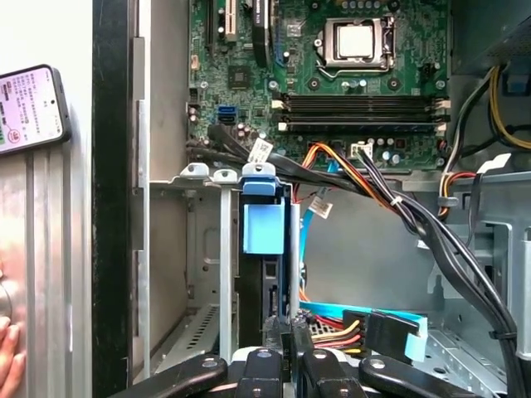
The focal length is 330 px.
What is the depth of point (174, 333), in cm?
25.9
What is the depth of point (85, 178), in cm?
33.6
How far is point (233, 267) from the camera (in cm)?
18.1
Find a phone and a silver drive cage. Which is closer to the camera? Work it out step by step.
Phone: at (28, 107), depth: about 32.6 cm
Silver drive cage: at (226, 265), depth: about 17.7 cm
Comparison: 17.7 < 32.6
Closer: silver drive cage
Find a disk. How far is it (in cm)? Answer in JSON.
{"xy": [264, 224], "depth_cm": 17.3}
